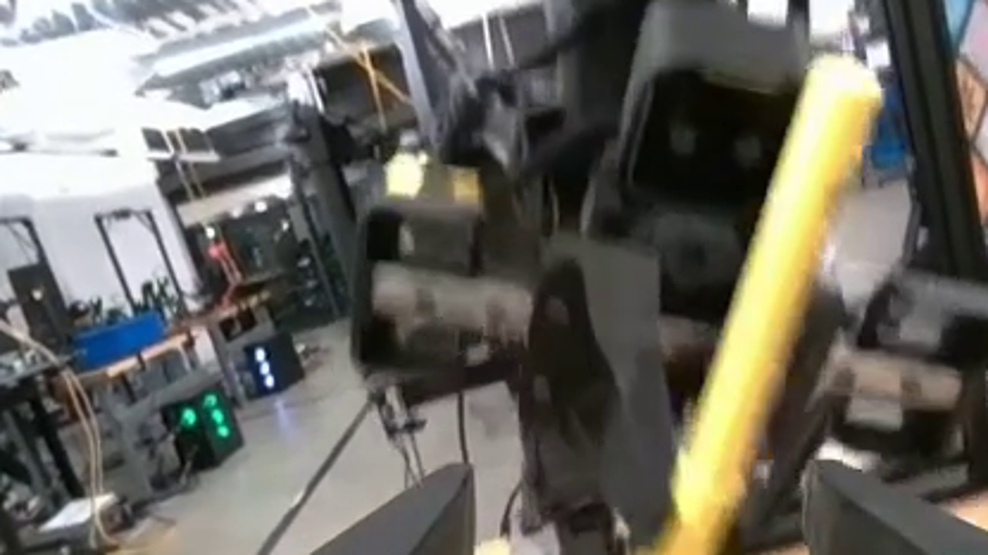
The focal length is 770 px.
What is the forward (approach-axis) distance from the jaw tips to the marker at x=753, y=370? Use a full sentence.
Ignoring sideways offset, the marker at x=753, y=370 is ahead of the fingertips along the gripper's pointing direction by 2.9 cm.
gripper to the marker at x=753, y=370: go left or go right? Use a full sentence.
In the photo, the marker at x=753, y=370 is found to the right of the gripper.
